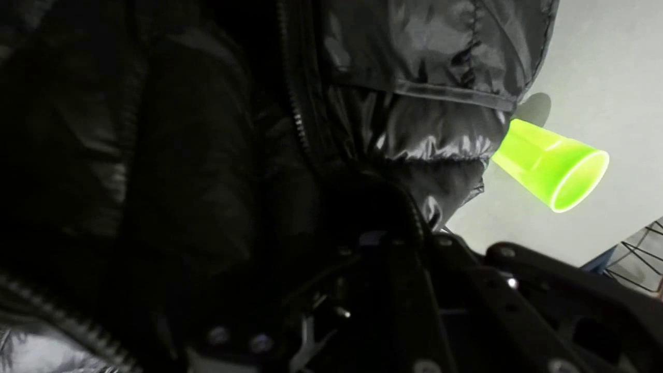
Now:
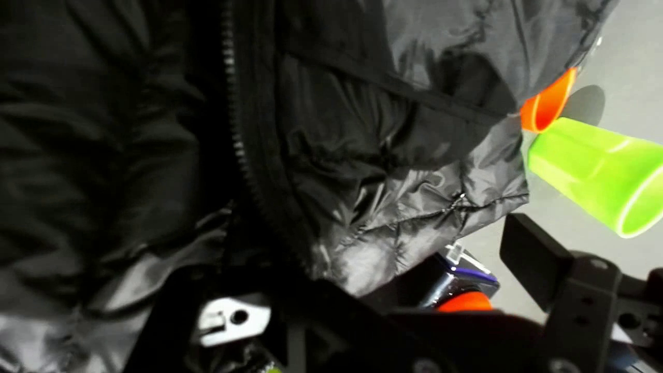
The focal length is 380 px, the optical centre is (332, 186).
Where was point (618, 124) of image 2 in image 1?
[564, 118]
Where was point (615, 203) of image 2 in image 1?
[549, 189]
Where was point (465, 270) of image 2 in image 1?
hidden
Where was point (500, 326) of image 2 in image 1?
on the gripper
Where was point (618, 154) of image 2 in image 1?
[553, 151]
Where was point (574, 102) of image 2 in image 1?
[526, 106]
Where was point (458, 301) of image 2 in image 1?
hidden
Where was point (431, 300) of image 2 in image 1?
hidden
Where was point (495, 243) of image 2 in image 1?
[467, 217]
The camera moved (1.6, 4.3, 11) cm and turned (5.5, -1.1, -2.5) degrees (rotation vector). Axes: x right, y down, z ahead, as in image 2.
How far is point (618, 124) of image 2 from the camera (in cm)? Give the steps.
Match in image 1: (564, 118)
Lens distortion: small
Without the rotation = (564, 118) rotated by (-5.5, 1.1, 2.5) degrees = (573, 165)
Shift in x = 573 − 618 = -45 px
Pixels from centre = 573 − 332 = 241 px
Depth = (focal length × move right − pixels from centre × move ahead) / shift = (380 × 1.6 − 241 × 11) / (-45) = (608 − 2651) / (-45) = -2043 / (-45) = 45.4 cm
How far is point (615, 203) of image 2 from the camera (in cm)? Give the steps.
Match in image 1: (549, 189)
Lens distortion: small
Without the rotation = (549, 189) rotated by (-5.5, 1.1, 2.5) degrees = (559, 236)
Shift in x = 559 − 615 = -56 px
Pixels from centre = 559 − 332 = 227 px
Depth = (focal length × move right − pixels from centre × move ahead) / shift = (380 × 1.6 − 227 × 11) / (-56) = (608 − 2497) / (-56) = -1889 / (-56) = 33.7 cm
